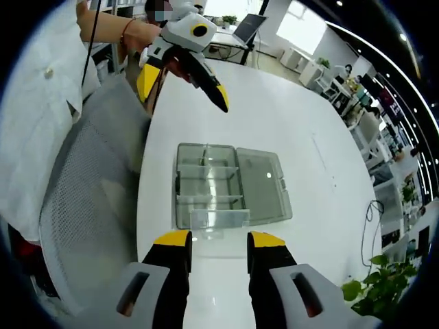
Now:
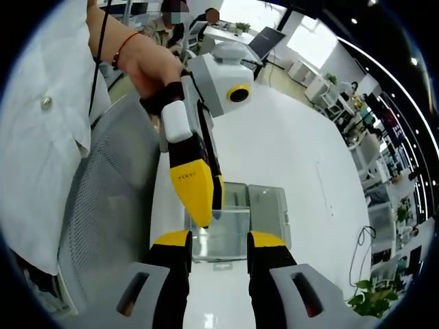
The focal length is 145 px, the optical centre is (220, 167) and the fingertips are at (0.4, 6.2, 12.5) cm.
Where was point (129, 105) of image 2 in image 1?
[117, 84]
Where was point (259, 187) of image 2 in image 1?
[249, 151]
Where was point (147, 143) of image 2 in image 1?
[136, 119]
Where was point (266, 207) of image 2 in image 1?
[259, 172]
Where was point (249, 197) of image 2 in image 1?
[238, 159]
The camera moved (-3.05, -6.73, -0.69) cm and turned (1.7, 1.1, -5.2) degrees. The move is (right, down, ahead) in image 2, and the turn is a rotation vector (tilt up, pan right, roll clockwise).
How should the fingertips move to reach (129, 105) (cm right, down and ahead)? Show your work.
Match in image 1: (117, 84)
Lens distortion: too large to triangulate
Estimated depth: about 21.8 cm
Right of the camera: about -17.3 cm
Down from the camera: about -11.9 cm
Offset = (right, down, depth) - fingertips = (-17.3, -11.9, 21.8) - (0.4, 6.2, 12.5) = (-17.7, -18.1, 9.3) cm
Between the fingers? no
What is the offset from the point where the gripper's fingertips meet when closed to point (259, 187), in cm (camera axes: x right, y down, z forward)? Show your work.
Match in image 1: (249, 151)
Lens distortion: small
With the camera's turn undone = (249, 151) rotated by (-1.7, -1.1, 5.2) degrees = (247, 158)
Parallax in y = 158 - 187 = -29 px
Pixels from centre = 158 - 167 = -9 px
Depth = (focal length * move down - pixels from centre * move ahead) / parallax = (145 * (-6.73) - (-9) * (-0.69)) / (-29) = (-975.85 - 6.21) / (-29) = -982.06 / (-29) = 33.9 cm
Right of the camera: about 9.5 cm
Down from the camera: about 4.8 cm
Offset = (right, down, depth) - fingertips = (9.5, 4.8, 33.9) - (0.4, 6.2, 12.5) = (9.1, -1.4, 21.4) cm
Between the fingers? no
